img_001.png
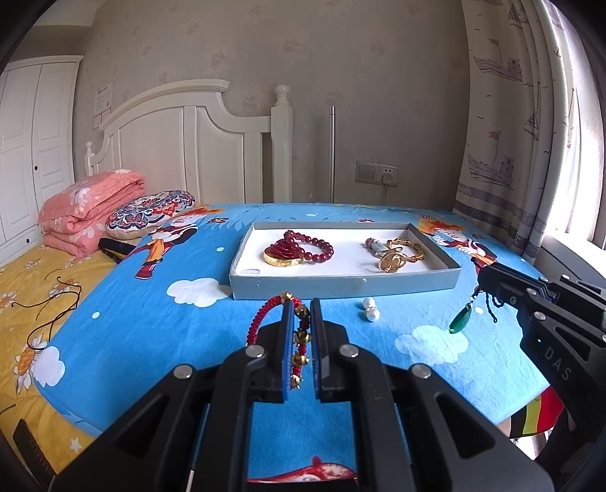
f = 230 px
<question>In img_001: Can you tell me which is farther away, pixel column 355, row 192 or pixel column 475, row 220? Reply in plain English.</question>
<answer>Out of pixel column 355, row 192 and pixel column 475, row 220, the one further from the camera is pixel column 355, row 192.</answer>
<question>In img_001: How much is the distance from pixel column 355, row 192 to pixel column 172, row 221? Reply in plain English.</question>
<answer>The 3D distance between pixel column 355, row 192 and pixel column 172, row 221 comes to 705 mm.</answer>
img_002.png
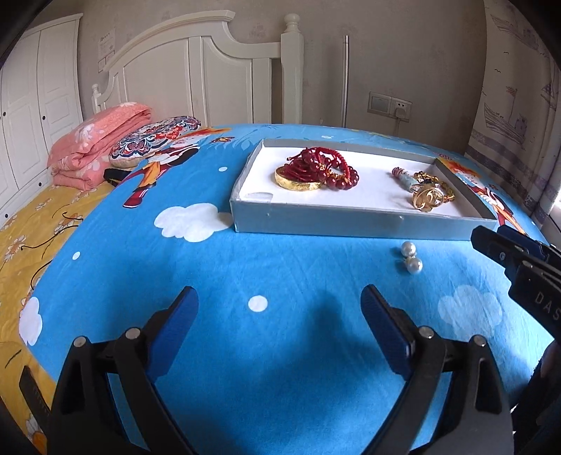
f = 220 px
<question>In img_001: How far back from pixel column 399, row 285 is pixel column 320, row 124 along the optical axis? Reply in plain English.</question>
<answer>How much farther pixel column 320, row 124 is than pixel column 399, row 285 from the camera: 581 mm.</answer>
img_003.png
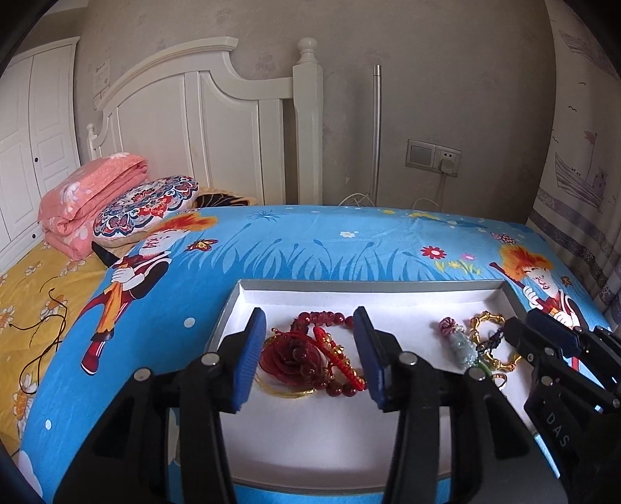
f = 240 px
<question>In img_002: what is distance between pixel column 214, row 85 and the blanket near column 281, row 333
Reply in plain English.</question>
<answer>The distance from pixel column 214, row 85 to the blanket near column 281, row 333 is 986 mm.</answer>
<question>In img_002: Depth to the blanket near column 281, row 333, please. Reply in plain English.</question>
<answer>The camera's distance to the blanket near column 281, row 333 comes out to 119 mm.</answer>
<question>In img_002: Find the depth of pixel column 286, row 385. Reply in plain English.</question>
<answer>The estimated depth of pixel column 286, row 385 from the camera is 94 mm.</answer>
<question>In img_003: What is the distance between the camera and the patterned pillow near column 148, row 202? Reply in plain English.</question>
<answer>From the lens, the patterned pillow near column 148, row 202 is about 520 mm away.</answer>
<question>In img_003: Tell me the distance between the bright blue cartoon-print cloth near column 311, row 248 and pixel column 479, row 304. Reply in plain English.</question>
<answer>Going straight from the bright blue cartoon-print cloth near column 311, row 248 to pixel column 479, row 304 covers 221 mm.</answer>
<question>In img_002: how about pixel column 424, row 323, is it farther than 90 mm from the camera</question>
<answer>yes</answer>
